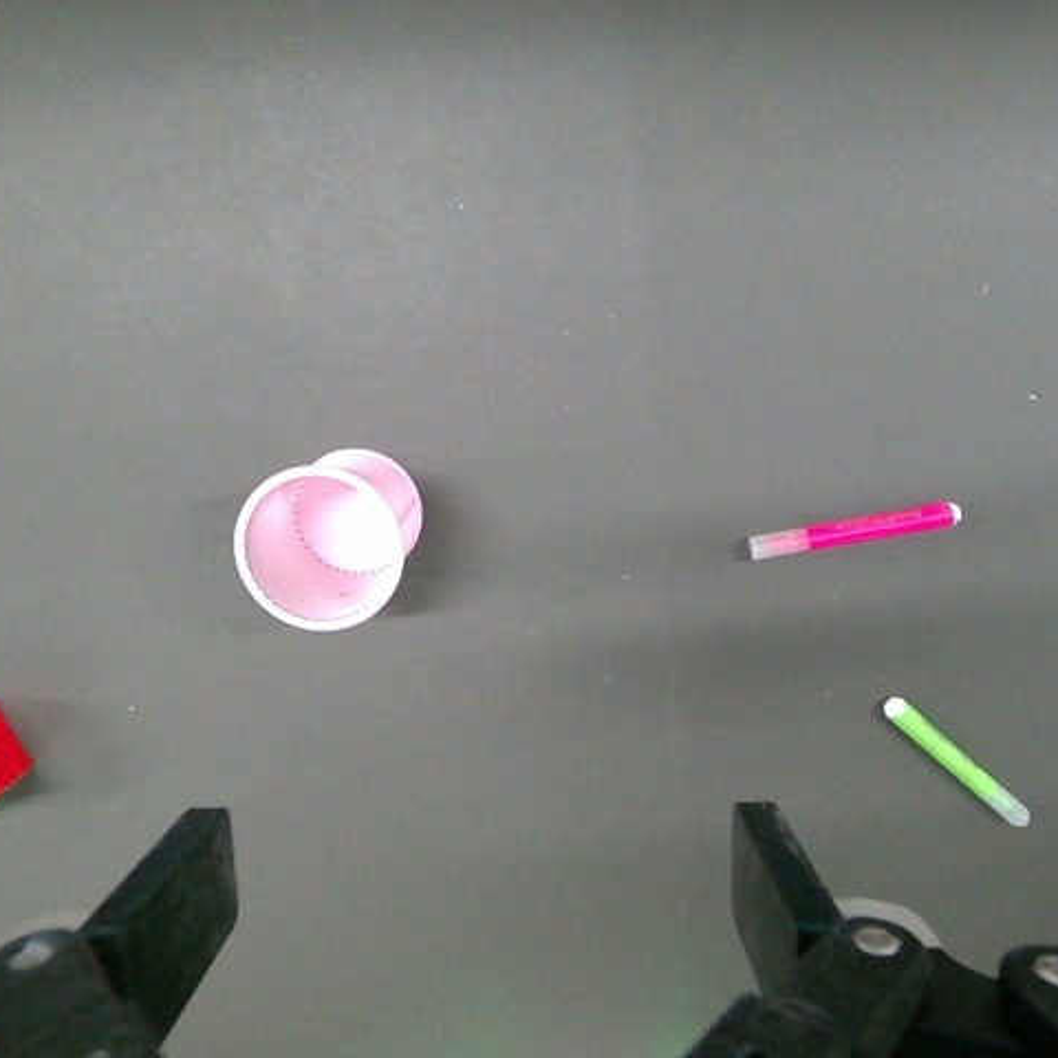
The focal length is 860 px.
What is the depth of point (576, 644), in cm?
56.6
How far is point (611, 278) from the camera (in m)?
0.510
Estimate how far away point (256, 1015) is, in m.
0.638
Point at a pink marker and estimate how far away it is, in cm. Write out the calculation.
Pixel: (937, 516)
Opposite edges: (751, 549), (959, 512)
Apparent size = √((959 − 751)² + (549 − 512)²) = 211 px
True size ≈ 13.1 cm
Depth = focal length × true size ÷ apparent size = 860 × 13.1 ÷ 211 = 53.4 cm
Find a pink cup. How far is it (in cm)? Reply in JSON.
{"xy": [325, 534], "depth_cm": 54.2}
